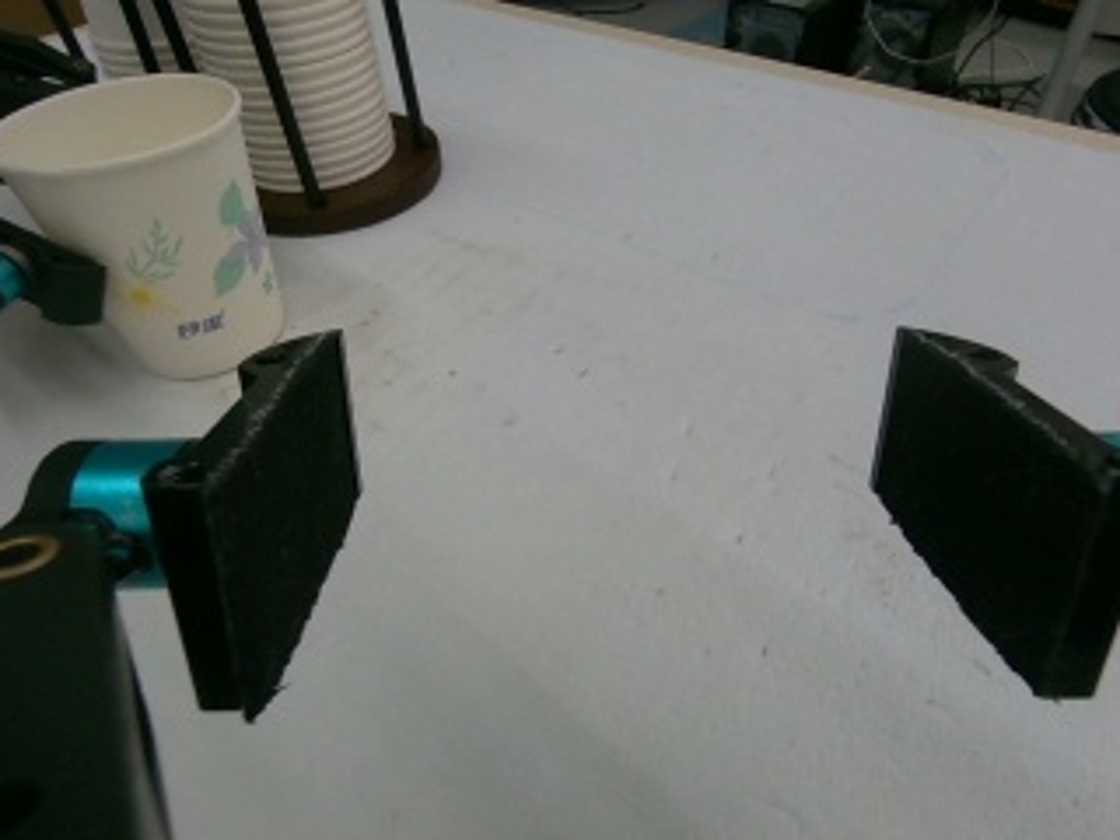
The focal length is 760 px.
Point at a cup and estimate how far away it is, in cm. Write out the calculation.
Pixel: (120, 138)
Edge pixels: (99, 87), (160, 371)
Span in pixels = sqrt((160 - 99)^2 + (371 - 87)^2) = 290 px
Physical span ≈ 9.4 cm
Distance from the camera = focal length * physical span / span in pixels = 760 * 9.4 / 290 = 24.6 cm
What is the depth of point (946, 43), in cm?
157.1
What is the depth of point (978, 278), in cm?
29.0
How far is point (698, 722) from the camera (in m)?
0.17
